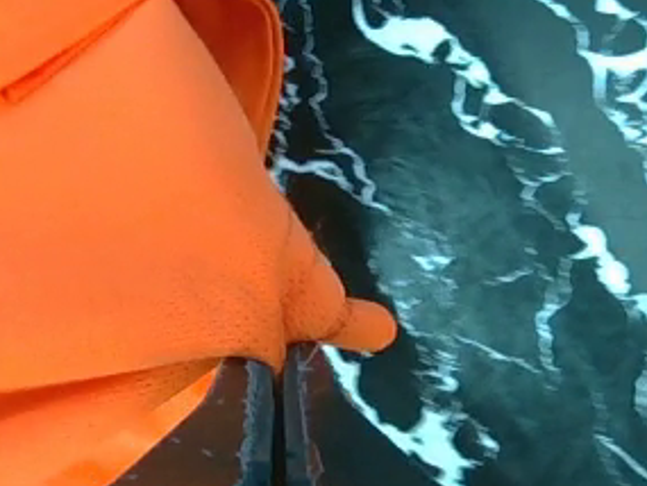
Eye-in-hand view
From the lens, the spot at pixel column 620, row 14 is about thirty-two centimetres away.
Along the camera's viewing axis, the spot at pixel column 575, row 269 is thirty-three centimetres out.
From where the picture was taken, the spot at pixel column 498, row 210 is about thirty-three centimetres away.
